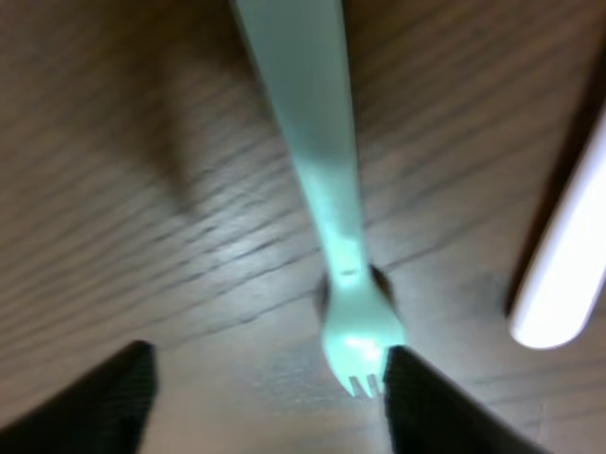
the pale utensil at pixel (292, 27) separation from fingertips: 3 inches
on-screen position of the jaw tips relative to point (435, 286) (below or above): below
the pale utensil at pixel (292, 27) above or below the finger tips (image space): above
